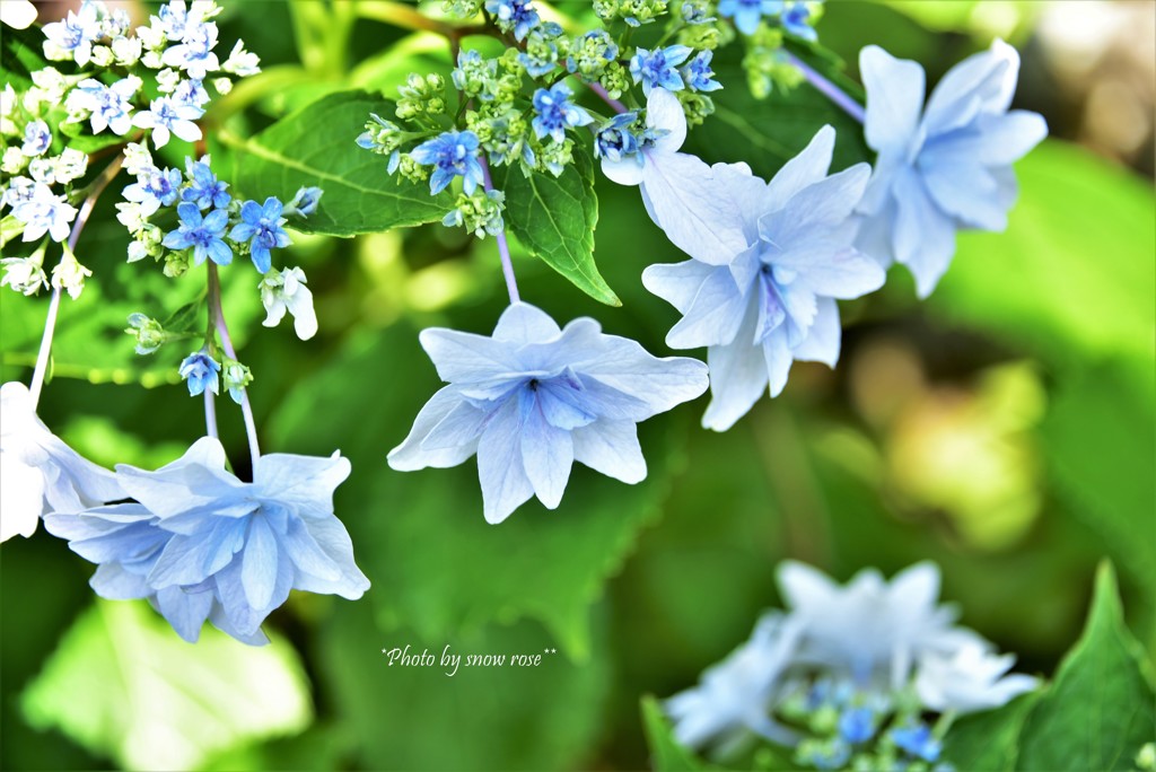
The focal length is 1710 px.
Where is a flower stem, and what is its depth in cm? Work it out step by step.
Location: (55, 286)
Edge pixels: (33, 408), (117, 154)
Apparent span = √((117 - 33)² + (408 - 154)²) = 268 px
True span ≈ 3.9 cm
Distance = focal length × true span / apparent span = 1710 × 3.9 / 268 = 24.9 cm
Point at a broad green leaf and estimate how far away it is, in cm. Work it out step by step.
Location: (448, 509)
Edge pixels: (282, 408), (601, 581)
Apparent span = √((601 - 282)² + (581 - 408)²) = 363 px
True span ≈ 7.6 cm
Distance = focal length × true span / apparent span = 1710 × 7.6 / 363 = 35.8 cm
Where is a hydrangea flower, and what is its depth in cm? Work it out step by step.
Location: (540, 404)
Edge pixels: (390, 453), (705, 379)
Apparent span = √((705 - 390)² + (453 - 379)²) = 324 px
True span ≈ 4.6 cm
Distance = focal length × true span / apparent span = 1710 × 4.6 / 324 = 24.3 cm
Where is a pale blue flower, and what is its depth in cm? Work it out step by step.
Location: (220, 538)
Edge pixels: (53, 532), (347, 534)
Apparent span = √((347 - 53)² + (534 - 532)²) = 294 px
True span ≈ 4.3 cm
Distance = focal length × true span / apparent span = 1710 × 4.3 / 294 = 25.0 cm
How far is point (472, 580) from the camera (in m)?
0.35
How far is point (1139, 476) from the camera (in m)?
0.43
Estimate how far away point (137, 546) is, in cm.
25.6
